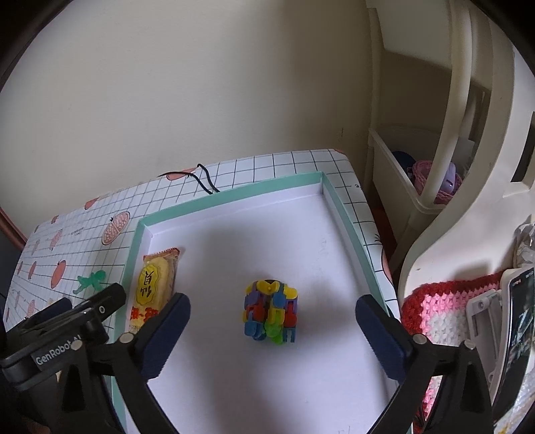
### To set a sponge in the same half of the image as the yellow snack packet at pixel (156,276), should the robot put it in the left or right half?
Left.

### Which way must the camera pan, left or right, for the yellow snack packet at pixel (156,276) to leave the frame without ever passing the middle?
Right.

